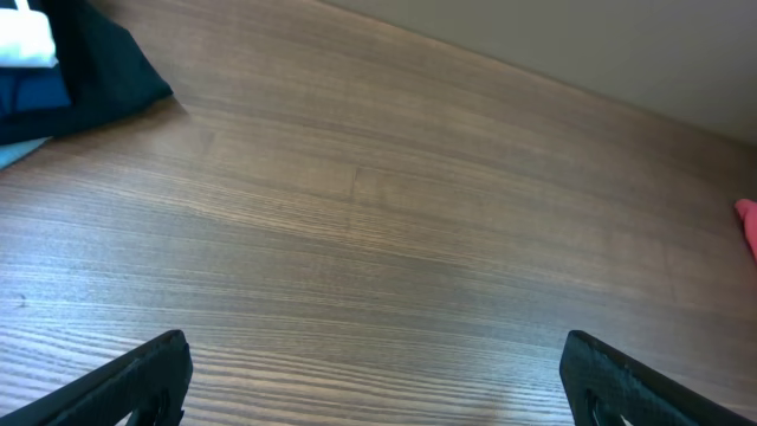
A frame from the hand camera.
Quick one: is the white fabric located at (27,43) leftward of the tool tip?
yes

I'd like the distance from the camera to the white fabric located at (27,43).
approx. 29.1 centimeters

